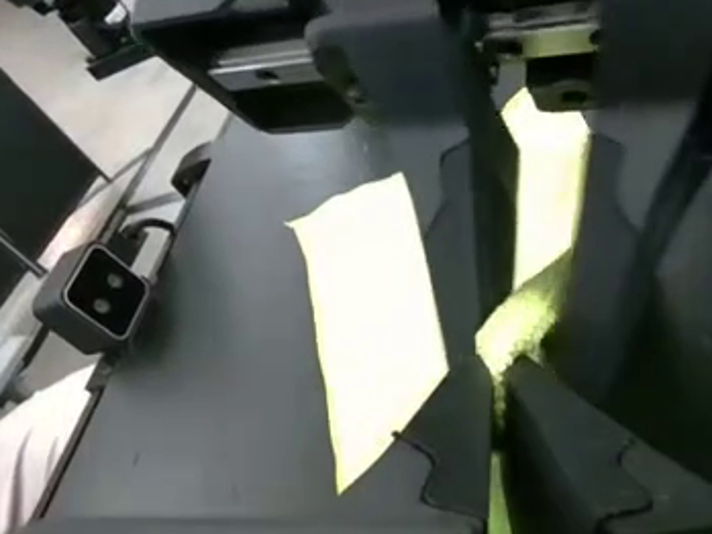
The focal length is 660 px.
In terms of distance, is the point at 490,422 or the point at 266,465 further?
the point at 266,465

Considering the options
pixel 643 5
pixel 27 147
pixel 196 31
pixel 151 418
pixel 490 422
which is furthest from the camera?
pixel 27 147

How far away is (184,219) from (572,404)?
1.282 ft

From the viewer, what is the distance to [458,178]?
12.3 centimetres

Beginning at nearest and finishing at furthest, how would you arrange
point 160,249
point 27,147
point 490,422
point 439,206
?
1. point 490,422
2. point 439,206
3. point 160,249
4. point 27,147

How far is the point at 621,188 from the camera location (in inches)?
4.31

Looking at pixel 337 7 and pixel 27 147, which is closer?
pixel 337 7

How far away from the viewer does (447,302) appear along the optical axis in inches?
4.80

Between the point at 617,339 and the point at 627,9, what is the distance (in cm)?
5.5

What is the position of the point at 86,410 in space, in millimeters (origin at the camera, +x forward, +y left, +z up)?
(370, 143, -77)

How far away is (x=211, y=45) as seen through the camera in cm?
16.1

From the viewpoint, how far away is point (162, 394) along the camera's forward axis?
336mm

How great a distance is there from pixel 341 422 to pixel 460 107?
169 mm

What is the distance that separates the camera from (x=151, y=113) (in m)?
3.143

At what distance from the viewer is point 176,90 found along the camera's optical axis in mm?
3210

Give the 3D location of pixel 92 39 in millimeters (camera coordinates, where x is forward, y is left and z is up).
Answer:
(755, 286, 249)

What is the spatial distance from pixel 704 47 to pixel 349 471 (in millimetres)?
193

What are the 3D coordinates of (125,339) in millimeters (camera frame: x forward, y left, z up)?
(374, 124, -39)

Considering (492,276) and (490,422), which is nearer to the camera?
(490,422)

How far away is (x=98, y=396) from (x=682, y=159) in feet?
1.106

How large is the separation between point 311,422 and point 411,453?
21.2 cm

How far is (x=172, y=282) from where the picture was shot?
15.76 inches

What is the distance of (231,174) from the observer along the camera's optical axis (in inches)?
17.81
